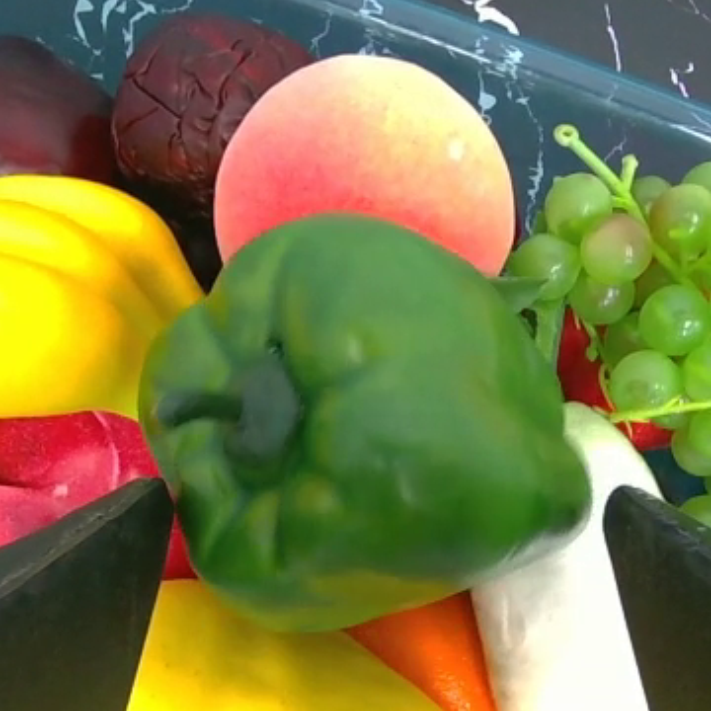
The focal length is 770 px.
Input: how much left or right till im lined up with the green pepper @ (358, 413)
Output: 0.2 in left.
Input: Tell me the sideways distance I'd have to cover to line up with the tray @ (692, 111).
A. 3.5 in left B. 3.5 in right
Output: B
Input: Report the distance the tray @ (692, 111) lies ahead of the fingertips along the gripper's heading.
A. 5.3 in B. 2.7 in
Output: A
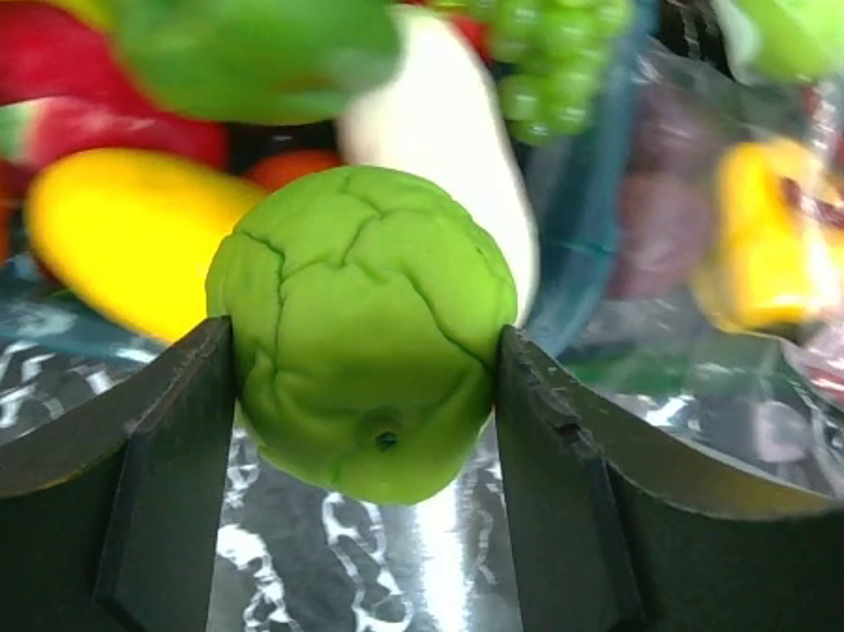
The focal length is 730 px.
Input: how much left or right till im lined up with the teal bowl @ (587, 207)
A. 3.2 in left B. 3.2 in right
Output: B
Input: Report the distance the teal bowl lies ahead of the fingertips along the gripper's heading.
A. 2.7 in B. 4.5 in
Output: B
